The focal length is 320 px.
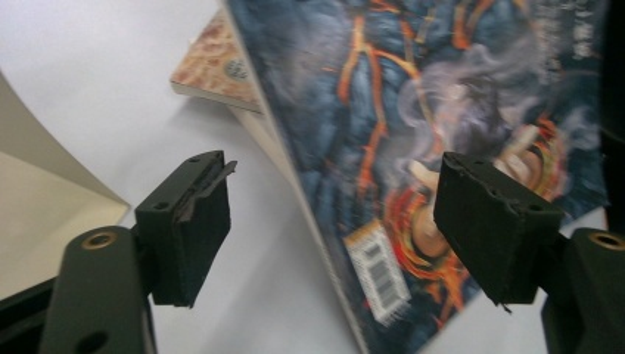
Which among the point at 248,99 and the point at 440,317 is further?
the point at 248,99

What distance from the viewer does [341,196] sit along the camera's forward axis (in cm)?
13.1

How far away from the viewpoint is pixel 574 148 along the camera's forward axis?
0.184 metres

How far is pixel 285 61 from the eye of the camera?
121mm

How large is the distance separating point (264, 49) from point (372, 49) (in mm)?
47

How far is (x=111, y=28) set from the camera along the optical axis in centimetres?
22.9

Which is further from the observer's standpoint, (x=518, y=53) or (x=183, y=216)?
(x=518, y=53)

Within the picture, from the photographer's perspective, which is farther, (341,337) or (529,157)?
(529,157)

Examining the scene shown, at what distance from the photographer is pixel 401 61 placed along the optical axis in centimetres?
14.0

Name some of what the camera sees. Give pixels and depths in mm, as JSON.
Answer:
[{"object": "magazine", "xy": [442, 111], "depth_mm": 149}]

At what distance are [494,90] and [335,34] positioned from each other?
0.090 metres

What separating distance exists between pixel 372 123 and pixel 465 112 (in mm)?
53

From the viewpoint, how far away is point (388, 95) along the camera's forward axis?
0.139m

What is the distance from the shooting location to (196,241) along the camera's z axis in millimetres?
79

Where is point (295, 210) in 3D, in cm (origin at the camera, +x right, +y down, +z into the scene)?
(-0.9, 1.9, 17.9)

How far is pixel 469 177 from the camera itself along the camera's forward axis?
0.271ft

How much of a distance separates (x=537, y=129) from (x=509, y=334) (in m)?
0.110

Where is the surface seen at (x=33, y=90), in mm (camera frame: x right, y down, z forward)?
(-166, -51, 188)
